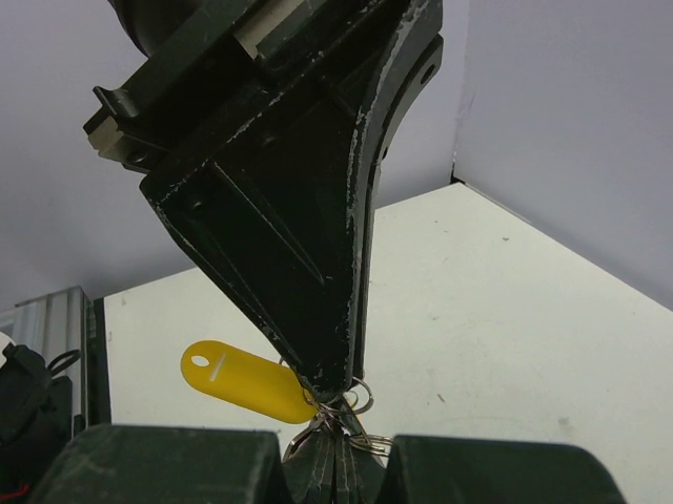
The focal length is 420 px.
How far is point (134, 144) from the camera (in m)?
0.103
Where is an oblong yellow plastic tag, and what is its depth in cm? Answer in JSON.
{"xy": [223, 372], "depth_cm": 12.8}
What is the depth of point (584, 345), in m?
0.489
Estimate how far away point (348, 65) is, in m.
0.101
